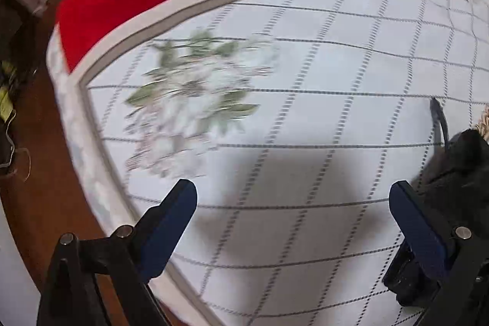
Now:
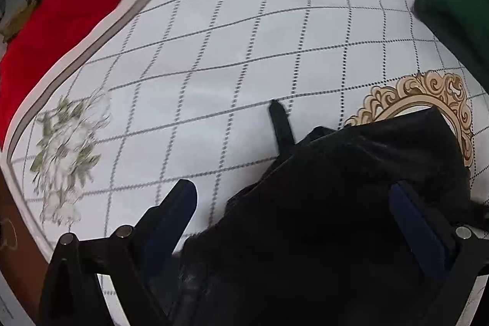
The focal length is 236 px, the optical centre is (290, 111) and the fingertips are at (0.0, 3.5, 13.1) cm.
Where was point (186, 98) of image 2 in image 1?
[365, 73]
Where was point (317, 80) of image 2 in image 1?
[456, 89]
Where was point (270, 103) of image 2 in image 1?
[431, 99]
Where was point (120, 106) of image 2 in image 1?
[290, 59]
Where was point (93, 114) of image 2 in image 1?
[251, 58]
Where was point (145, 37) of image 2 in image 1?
[314, 1]
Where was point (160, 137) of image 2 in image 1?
[333, 102]
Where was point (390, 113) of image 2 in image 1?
out of view
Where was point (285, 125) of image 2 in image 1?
[440, 120]
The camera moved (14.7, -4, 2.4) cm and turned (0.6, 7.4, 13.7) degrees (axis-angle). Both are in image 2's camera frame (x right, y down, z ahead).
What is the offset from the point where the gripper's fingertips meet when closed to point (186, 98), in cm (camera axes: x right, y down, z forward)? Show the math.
Same point in image 1: (365, 73)
Lens distortion: too large to triangulate
Depth by eye ≈ 23.1 cm
Right of the camera ≈ -11.0 cm
Down from the camera ≈ -1.4 cm
From the fingertips = (right, down, depth) - fingertips = (-11.0, -1.4, 23.1) - (0.0, 3.5, 13.1) = (-11.0, -4.9, 10.0) cm
Between the fingers? no
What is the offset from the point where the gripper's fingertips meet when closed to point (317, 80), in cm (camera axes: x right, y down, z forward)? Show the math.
Same point in image 1: (456, 89)
Lens distortion: too large to triangulate
Depth by eye ≈ 26.6 cm
Right of the camera = (x - centre x) · depth / focal length = (317 - 290) · 26.6 / 236 = 3.0 cm
Down from the camera = (y - centre y) · depth / focal length = (80 - 111) · 26.6 / 236 = -3.5 cm
From the fingertips = (right, down, depth) - fingertips = (3.0, -3.5, 26.6) - (0.0, 3.5, 13.1) = (3.0, -7.0, 13.5) cm
Between the fingers? no
